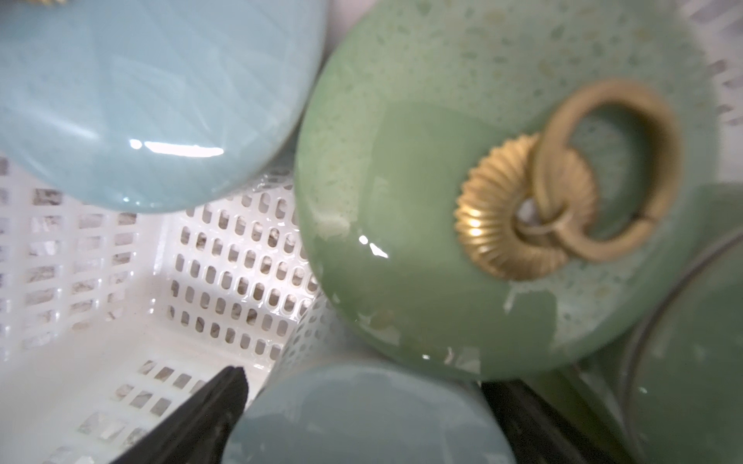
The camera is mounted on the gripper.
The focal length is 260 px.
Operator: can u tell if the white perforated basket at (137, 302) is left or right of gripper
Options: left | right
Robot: left
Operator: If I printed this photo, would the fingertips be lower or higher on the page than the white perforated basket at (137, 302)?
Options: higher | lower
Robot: lower
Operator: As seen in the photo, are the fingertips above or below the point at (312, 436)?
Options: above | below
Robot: above
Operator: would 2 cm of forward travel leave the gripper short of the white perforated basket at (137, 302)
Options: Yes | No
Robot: Yes
